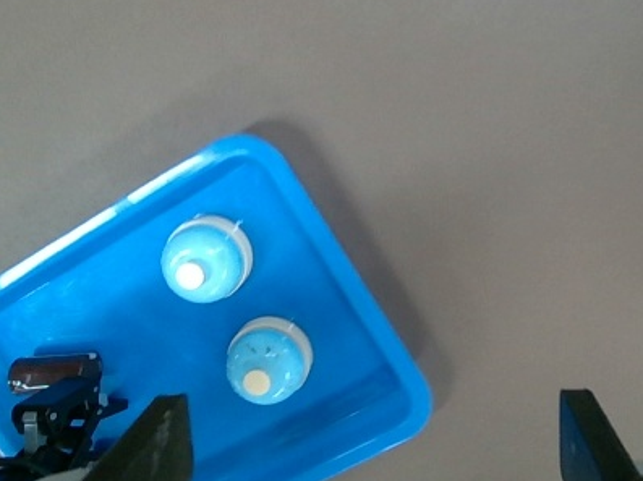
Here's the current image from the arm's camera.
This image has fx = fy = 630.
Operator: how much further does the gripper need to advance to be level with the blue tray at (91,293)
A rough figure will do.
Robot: 320 millimeters
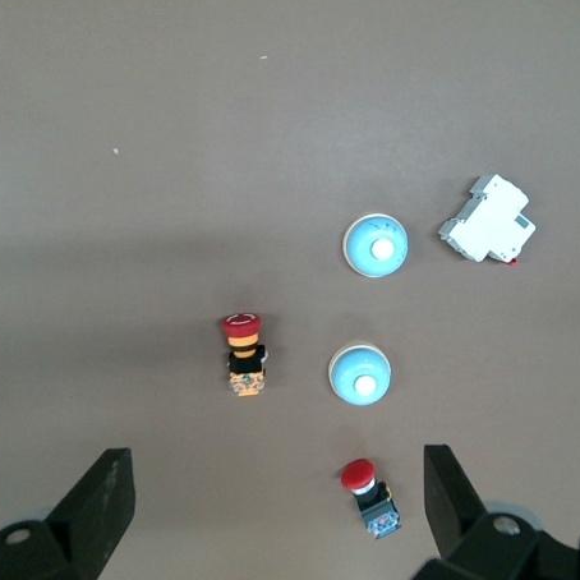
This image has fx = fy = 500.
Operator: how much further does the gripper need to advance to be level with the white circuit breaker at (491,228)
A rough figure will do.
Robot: 319 millimeters
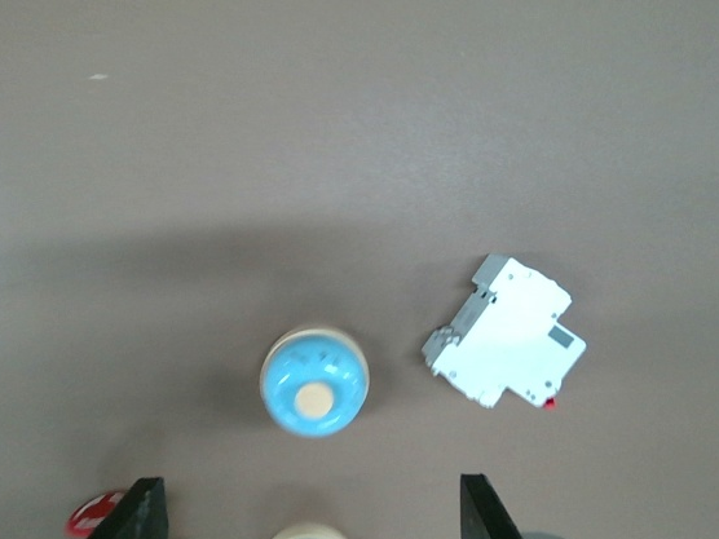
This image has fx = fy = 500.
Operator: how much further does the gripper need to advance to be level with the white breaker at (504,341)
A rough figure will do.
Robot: 113 millimeters
